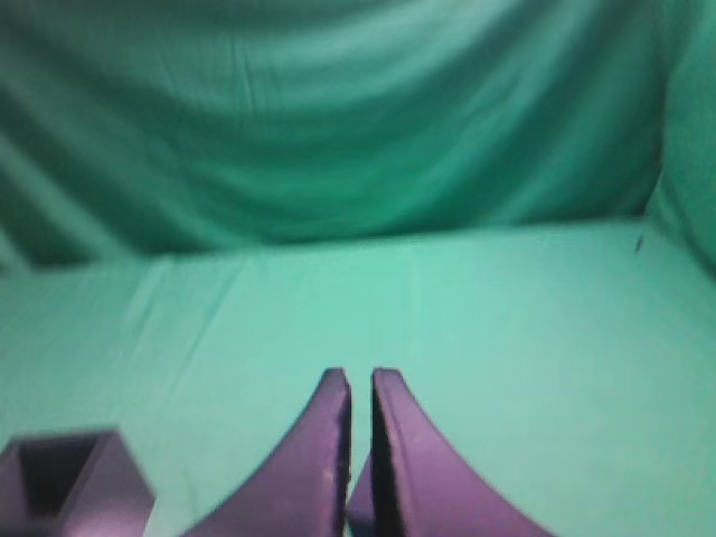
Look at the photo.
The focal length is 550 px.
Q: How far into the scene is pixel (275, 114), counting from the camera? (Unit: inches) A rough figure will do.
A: 28 inches
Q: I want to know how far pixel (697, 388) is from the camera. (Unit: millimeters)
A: 435 millimeters
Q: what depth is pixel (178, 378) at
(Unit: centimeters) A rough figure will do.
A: 56 centimeters
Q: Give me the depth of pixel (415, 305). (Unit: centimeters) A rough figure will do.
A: 60 centimeters
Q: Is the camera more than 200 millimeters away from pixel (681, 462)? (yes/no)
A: Yes
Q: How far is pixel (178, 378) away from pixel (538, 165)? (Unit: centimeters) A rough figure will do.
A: 50 centimeters
